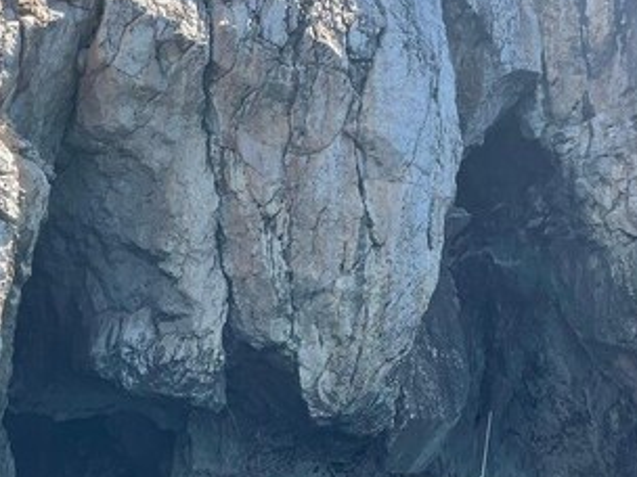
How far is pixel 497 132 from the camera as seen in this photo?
43.8m

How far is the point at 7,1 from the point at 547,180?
18854mm

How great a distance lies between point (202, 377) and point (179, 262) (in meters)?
3.40

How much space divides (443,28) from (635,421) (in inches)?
576

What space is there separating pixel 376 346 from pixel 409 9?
984cm

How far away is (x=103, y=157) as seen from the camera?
1350 inches

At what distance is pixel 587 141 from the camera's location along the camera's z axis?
1645 inches

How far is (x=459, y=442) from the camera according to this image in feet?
149

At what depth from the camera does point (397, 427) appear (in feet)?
132

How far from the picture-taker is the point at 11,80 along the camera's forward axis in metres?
31.8

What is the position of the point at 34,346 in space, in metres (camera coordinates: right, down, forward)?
(-8.51, 3.26, 38.44)

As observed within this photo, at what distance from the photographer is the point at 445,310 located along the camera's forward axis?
43.4 metres

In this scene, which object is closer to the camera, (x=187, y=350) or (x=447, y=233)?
(x=187, y=350)

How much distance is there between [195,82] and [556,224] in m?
14.3

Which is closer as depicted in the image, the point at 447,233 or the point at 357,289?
the point at 357,289

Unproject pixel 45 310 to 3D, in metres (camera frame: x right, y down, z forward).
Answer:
(-8.07, 2.16, 37.93)

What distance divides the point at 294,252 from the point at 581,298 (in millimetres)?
11165

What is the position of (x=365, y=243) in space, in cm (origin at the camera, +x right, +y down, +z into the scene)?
(133, 17, 3622)

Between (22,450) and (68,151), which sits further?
(22,450)

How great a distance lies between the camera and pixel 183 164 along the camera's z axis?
34.6 meters

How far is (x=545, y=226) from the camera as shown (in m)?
42.6
